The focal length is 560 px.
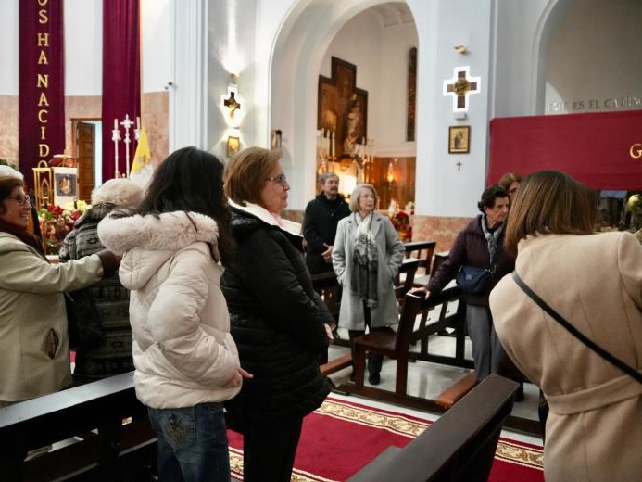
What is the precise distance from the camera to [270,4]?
1064 cm

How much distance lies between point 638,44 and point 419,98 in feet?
17.9

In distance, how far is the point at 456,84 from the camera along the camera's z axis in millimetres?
8455

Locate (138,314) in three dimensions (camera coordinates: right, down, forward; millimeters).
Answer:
(-551, 222, 1695)

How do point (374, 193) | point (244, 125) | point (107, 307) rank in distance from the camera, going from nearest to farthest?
point (107, 307)
point (374, 193)
point (244, 125)

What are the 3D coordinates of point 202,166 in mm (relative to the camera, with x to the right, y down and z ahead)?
(-361, -227, 1709)

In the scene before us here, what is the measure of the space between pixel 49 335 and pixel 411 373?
3.14 m

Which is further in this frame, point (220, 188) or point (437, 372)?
point (437, 372)

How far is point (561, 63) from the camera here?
474 inches

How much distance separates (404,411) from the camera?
3982 millimetres

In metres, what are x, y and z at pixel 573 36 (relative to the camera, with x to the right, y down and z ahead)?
(5.35, -4.32, 11.78)

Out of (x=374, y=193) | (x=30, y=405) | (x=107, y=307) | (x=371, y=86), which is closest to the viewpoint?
(x=30, y=405)

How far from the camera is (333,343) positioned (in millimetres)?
5694

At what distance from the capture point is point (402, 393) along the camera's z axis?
160 inches

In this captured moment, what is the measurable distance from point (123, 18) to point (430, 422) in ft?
36.3

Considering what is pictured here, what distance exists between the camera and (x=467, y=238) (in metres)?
3.75

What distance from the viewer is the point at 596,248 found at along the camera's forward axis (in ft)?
5.20

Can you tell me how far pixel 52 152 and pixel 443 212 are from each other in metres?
8.52

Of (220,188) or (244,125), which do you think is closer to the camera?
(220,188)

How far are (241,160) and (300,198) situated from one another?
9.25 m

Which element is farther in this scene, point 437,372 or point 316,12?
point 316,12

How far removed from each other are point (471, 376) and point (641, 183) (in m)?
4.40

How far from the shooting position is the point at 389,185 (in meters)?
16.9
